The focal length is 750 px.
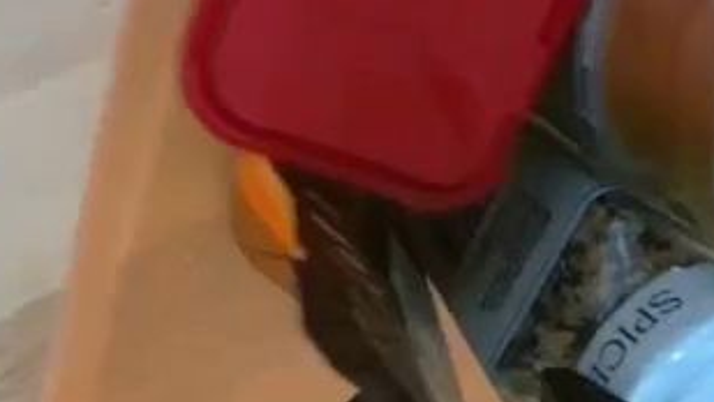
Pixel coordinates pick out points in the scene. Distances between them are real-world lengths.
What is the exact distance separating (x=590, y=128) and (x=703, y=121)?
0.024m

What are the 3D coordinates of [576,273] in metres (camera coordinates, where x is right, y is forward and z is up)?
(0.032, 0.108, -0.011)

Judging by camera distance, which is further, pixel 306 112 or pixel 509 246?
pixel 509 246

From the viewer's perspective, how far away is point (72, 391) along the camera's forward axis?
204mm

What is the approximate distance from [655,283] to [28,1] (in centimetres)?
14.1

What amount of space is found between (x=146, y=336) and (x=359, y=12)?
0.133 metres

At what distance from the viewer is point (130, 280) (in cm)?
19.5

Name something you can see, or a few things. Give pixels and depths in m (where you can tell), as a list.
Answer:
- red-lidded tub (391, 10): 0.098 m
- thin dark food packet (400, 359)
- spice jar (687, 333): 0.093 m

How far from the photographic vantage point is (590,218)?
0.356 ft

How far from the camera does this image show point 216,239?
0.195 metres

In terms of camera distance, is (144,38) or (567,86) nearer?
(567,86)

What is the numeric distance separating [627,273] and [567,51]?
3.2cm

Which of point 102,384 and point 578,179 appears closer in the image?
point 578,179

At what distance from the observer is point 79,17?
0.172 meters

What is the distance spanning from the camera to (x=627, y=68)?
93 mm

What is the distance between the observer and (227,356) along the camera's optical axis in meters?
0.208

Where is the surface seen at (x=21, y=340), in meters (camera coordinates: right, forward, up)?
(-0.086, 0.196, -0.036)

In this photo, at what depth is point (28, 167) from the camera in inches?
7.14
